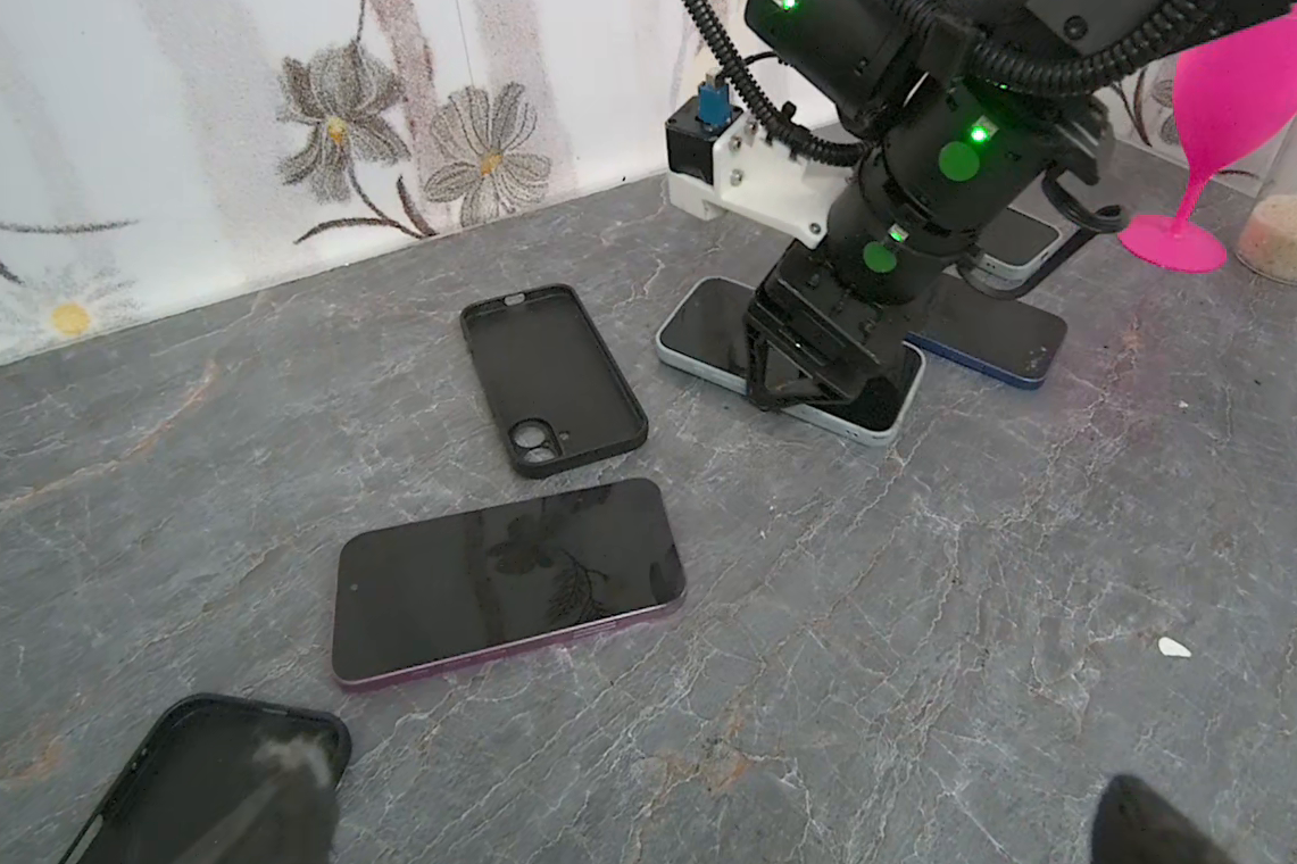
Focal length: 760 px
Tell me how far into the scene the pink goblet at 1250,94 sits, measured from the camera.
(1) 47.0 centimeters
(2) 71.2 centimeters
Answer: 1
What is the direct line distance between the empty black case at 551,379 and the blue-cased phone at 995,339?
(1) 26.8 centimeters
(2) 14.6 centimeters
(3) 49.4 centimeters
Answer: 1
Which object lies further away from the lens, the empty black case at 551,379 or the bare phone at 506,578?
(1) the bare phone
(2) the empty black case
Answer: 2
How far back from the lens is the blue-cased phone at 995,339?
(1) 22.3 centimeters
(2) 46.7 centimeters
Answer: 2
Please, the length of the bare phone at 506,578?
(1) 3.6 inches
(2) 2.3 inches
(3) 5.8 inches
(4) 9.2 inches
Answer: 3
